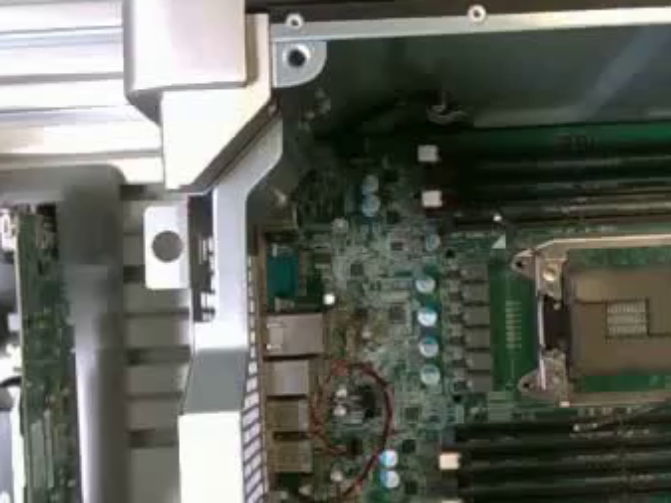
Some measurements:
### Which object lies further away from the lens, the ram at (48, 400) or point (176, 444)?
point (176, 444)

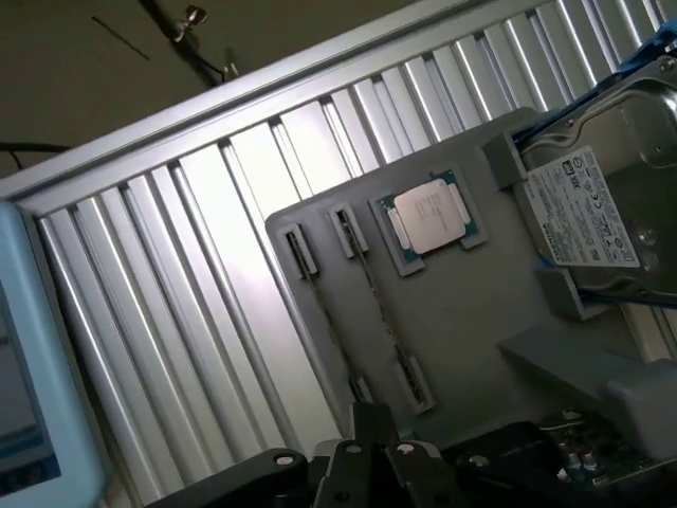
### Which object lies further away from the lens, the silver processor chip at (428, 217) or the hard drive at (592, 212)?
the silver processor chip

